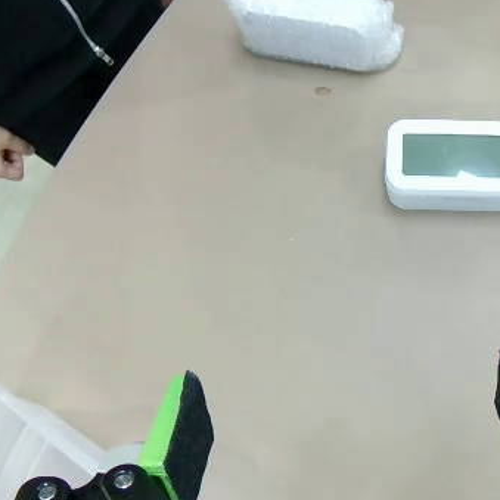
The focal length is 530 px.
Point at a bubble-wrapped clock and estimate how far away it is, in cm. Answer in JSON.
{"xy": [311, 24], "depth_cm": 48.3}
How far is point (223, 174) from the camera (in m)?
0.521
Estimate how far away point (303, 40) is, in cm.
51.0
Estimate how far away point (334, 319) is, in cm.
46.1
